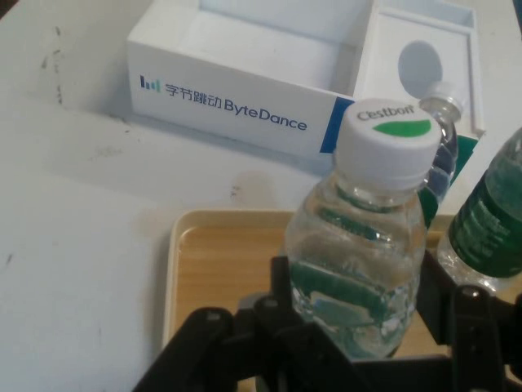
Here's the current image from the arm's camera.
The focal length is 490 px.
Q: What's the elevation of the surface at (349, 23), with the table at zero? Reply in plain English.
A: Measured up from the table, the surface at (349, 23) is at 30 mm.
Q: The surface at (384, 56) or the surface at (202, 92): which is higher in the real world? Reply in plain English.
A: Of the surface at (384, 56) and the surface at (202, 92), the surface at (384, 56) is higher.
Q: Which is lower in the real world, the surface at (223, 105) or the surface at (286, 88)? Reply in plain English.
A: The one that's lower is the surface at (223, 105).
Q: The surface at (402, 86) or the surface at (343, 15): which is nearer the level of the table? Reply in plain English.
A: Of the surface at (402, 86) and the surface at (343, 15), the surface at (343, 15) is lower.
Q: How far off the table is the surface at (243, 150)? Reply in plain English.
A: The surface at (243, 150) is 0 mm above the table.
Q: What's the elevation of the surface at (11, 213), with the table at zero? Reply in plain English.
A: Measured up from the table, the surface at (11, 213) is at 0 mm.
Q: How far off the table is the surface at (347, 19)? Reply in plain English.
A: Relative to the table, the height of the surface at (347, 19) is 35 mm.
